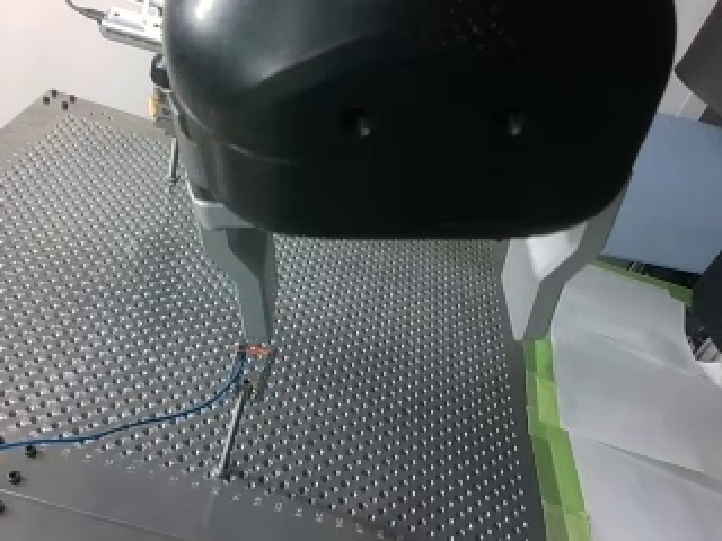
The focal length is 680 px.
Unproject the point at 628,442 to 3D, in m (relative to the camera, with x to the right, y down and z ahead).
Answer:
(0.331, 0.214, 0.856)

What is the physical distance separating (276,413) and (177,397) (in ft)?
0.34

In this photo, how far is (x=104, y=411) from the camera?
25.96 inches

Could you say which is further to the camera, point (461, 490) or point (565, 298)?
point (565, 298)

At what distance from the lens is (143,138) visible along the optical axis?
1088mm

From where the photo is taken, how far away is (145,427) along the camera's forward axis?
65.9cm

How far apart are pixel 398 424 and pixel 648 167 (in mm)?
902

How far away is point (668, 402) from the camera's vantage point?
957mm

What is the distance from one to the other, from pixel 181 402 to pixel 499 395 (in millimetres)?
386

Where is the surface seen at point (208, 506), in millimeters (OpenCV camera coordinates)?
(-138, 214, 613)

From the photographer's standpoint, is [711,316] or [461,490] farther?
[711,316]

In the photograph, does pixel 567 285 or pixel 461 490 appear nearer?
pixel 461 490

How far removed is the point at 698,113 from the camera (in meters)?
1.61

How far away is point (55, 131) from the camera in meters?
1.03

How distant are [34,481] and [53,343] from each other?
0.17 meters

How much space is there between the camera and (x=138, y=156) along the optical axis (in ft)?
3.42

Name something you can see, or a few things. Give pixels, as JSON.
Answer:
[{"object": "small clip", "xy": [256, 359]}]

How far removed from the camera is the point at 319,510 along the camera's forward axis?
0.64m
